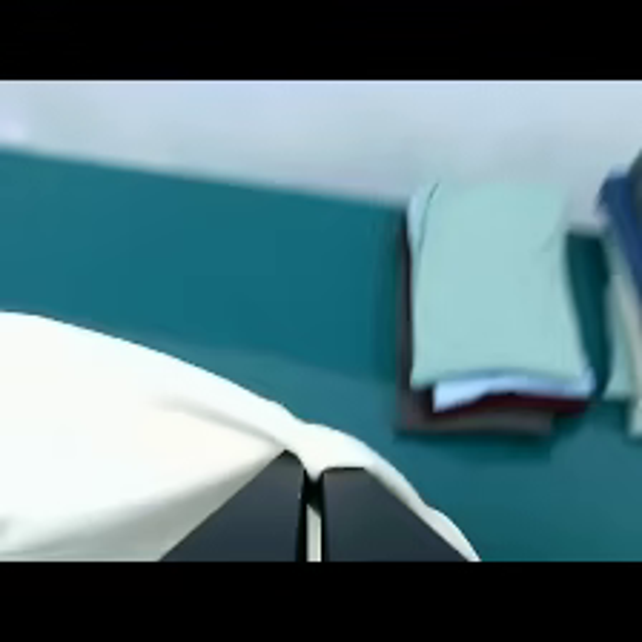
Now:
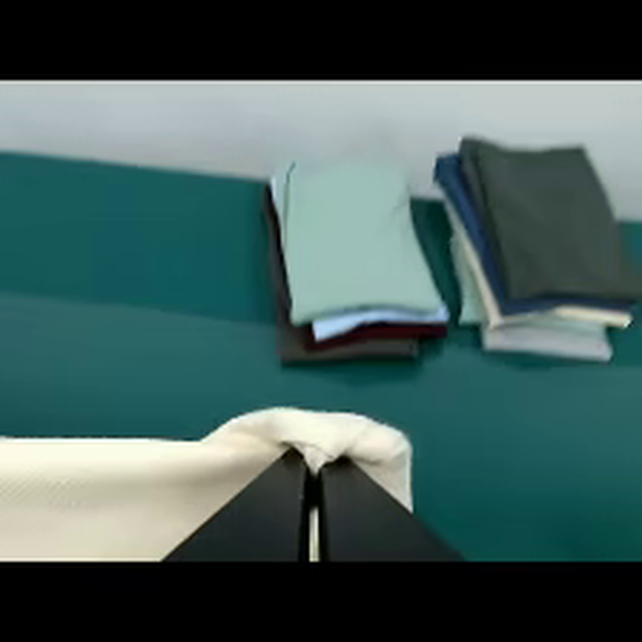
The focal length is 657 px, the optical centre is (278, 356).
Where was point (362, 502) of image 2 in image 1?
on the gripper
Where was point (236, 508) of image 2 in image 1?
on the gripper
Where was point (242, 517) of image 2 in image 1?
on the gripper
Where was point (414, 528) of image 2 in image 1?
on the gripper
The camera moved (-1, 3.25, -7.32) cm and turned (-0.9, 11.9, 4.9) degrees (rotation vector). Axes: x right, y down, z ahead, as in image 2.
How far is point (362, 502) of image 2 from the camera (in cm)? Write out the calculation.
In image 1: it moves with the camera, so can't triangulate
Depth by eye ≈ 15.1 cm
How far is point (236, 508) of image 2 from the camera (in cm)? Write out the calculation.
In image 1: it moves with the camera, so can't triangulate
Depth by eye ≈ 14.6 cm
